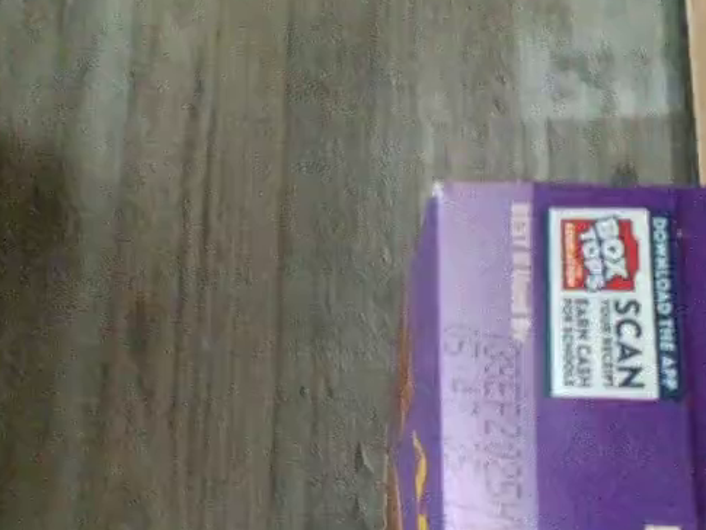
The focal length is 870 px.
1. For this image, determine the depth of pixel (205, 127).
0.544 metres
2. If I'm looking through this camera, how far away is pixel (64, 358)?
0.512 metres
3. From the viewpoint of this shot, is pixel (395, 328) under 0.24 metres away? Yes or no?
No
